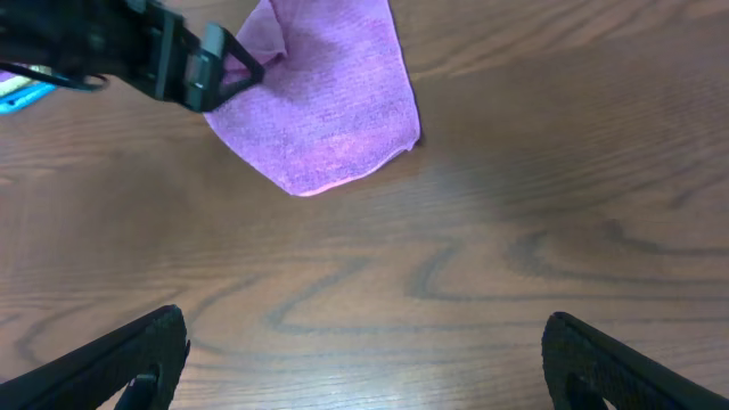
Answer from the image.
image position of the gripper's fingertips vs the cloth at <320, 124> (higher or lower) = lower
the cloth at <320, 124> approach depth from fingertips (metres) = 0.329
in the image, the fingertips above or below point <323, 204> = below
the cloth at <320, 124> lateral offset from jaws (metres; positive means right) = -0.046
